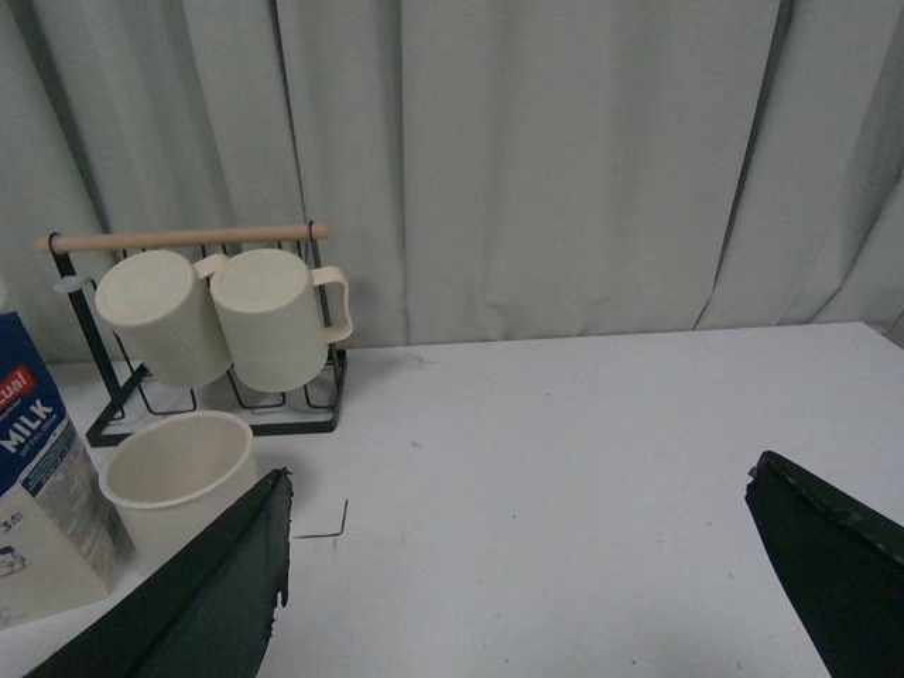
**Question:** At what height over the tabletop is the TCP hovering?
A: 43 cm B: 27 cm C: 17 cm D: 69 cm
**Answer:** B

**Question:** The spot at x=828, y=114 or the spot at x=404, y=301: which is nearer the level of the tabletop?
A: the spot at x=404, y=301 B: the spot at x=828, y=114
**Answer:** A

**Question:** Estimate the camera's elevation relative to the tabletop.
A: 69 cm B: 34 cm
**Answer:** B

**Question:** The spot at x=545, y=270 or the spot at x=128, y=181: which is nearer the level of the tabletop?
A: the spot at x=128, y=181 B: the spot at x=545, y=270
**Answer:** B

